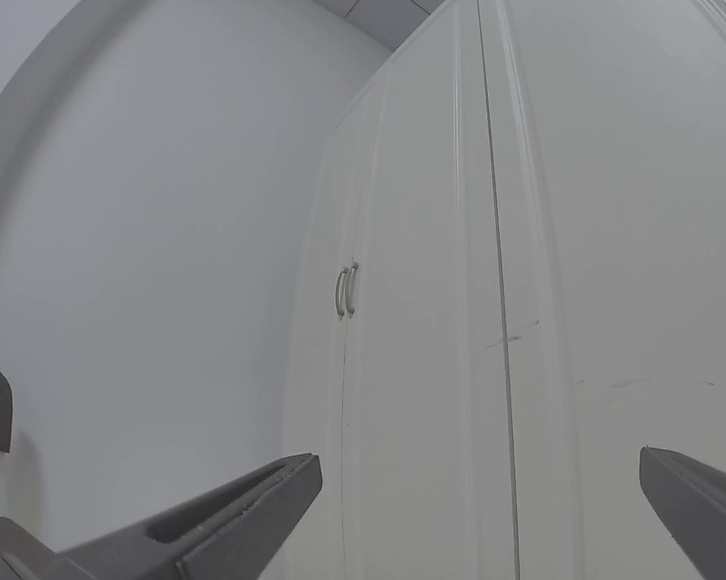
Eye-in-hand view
Input: Which is the closer of the two, the surface at (400,368) or the surface at (450,322)?
Output: the surface at (450,322)
Input: Say the depth of the surface at (418,195). I need it in m.
Output: 0.583 m
Input: dist the surface at (450,322) to the surface at (460,191) in m?
Output: 0.193 m
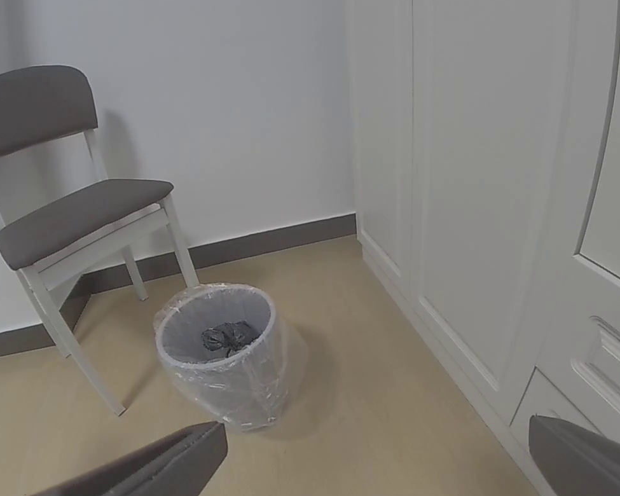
Input: Which is the closer of the two, the surface at (566,292) or the surface at (446,263)?
Output: the surface at (566,292)
Input: Say the depth of the surface at (201,342). I need it in m.
Output: 0.658 m
Input: dist the surface at (400,275) to the surface at (446,263) in m?
Output: 0.236 m
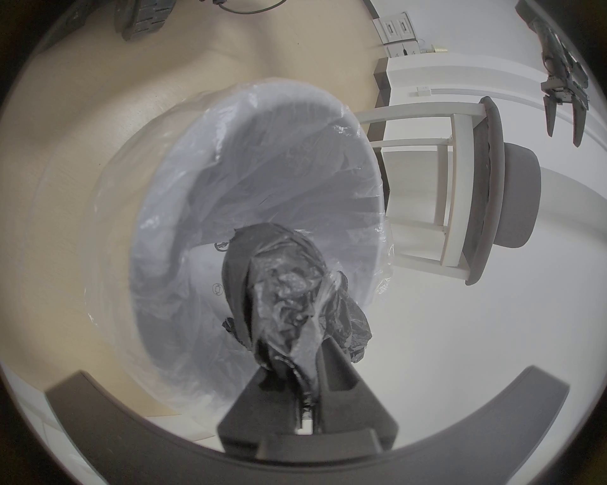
Input: Which is the closer of the two, the surface at (419,149) or the surface at (394,174)?
Output: the surface at (419,149)
Input: Say the depth of the surface at (406,160). I need it in m.
Output: 0.625 m
Input: dist the surface at (407,340) to the surface at (427,227) in m?
Output: 0.478 m
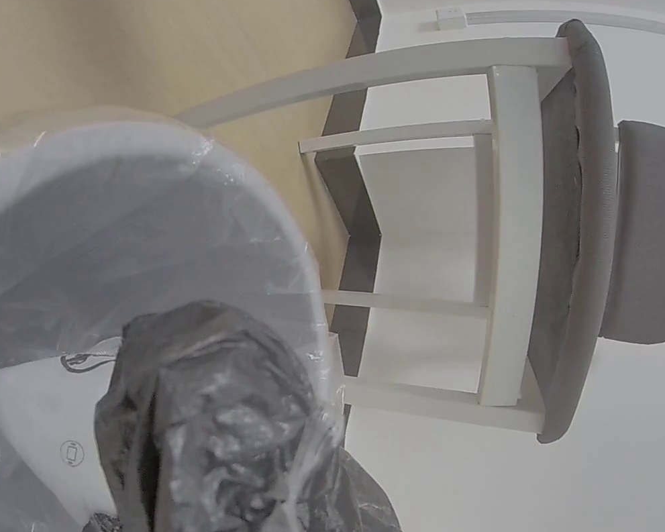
Input: Which is the closer of the two, the surface at (276,87) or the surface at (220,69)?
Output: the surface at (276,87)
Input: Say the depth of the surface at (436,274). I need it in m.
Output: 0.875 m
Input: dist the surface at (276,87) to the surface at (459,488) in m?
Output: 0.740 m
